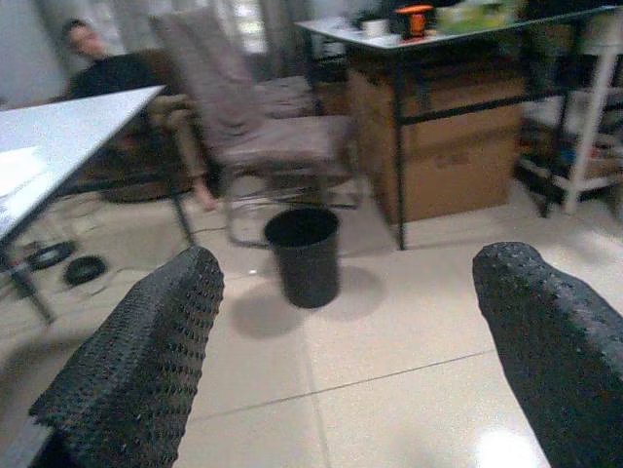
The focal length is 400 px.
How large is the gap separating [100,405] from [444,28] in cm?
122.8

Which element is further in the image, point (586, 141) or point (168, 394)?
point (586, 141)

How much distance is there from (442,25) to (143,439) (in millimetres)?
1233

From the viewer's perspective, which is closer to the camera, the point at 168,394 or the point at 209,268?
the point at 168,394

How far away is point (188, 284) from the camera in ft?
0.26

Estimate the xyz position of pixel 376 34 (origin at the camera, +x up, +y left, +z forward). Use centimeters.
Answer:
(62.1, -20.1, 125.4)

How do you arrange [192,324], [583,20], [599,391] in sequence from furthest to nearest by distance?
[583,20] → [192,324] → [599,391]

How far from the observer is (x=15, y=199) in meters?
0.51

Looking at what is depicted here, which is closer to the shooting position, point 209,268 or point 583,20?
point 209,268

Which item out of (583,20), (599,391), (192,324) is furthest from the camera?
(583,20)

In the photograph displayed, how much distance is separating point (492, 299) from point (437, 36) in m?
1.11

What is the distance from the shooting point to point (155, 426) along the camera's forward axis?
66mm

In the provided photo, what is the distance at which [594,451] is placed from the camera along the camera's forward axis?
62 millimetres

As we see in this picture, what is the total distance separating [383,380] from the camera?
953 mm

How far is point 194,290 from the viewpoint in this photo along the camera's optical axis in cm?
8.3

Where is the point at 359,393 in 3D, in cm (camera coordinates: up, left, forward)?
(-38.0, -11.1, 93.5)

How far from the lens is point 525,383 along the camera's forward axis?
7.8 centimetres

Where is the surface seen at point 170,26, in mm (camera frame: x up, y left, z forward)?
(621, 430, 1207)

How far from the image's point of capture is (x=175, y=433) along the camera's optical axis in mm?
72

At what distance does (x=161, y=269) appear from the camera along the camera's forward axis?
0.08 meters

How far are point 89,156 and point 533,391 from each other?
716 mm

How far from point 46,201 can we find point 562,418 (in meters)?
0.61

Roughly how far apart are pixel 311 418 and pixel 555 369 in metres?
0.93
